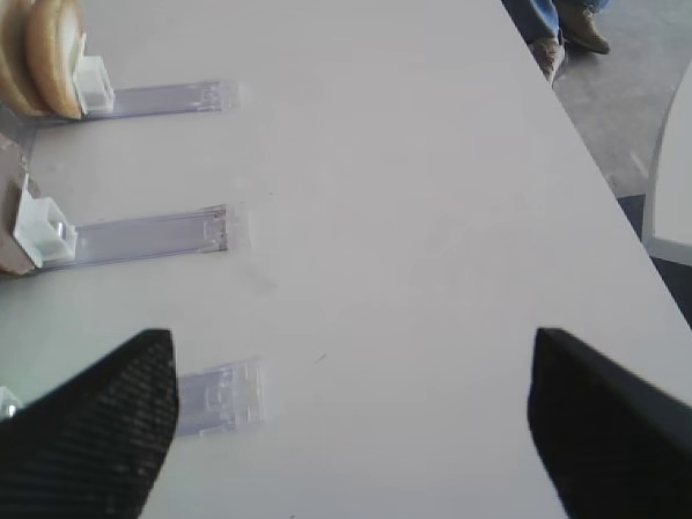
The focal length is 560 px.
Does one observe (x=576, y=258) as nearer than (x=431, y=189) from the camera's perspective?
Yes

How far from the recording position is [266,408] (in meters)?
0.33

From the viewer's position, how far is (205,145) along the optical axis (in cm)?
45.2

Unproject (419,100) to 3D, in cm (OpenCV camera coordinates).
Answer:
(6.3, -13.7, 48.2)

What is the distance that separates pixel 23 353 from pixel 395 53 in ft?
1.26

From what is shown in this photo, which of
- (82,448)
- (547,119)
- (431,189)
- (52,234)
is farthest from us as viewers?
(547,119)

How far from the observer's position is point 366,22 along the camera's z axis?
550 millimetres

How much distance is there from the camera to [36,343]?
0.35m

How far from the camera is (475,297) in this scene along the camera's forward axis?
0.37m

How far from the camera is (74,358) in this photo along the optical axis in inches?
13.68

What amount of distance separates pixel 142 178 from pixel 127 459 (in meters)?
0.36

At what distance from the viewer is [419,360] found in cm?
34.4

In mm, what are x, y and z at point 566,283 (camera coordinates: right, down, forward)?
(146, 16, 373)

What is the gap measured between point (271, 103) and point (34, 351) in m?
0.26

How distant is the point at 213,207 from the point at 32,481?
1.162 feet

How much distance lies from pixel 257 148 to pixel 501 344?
24.0 cm

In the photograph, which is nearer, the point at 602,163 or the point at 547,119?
the point at 547,119

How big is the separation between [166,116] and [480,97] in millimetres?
266

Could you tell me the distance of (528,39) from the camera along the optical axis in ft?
5.45

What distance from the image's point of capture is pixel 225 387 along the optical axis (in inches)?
13.23

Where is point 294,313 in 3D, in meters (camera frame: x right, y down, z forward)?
(-0.033, 0.035, 0.364)

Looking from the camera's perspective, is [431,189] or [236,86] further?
[236,86]

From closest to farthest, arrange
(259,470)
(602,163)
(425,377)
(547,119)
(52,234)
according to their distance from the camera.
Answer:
(259,470)
(425,377)
(52,234)
(547,119)
(602,163)
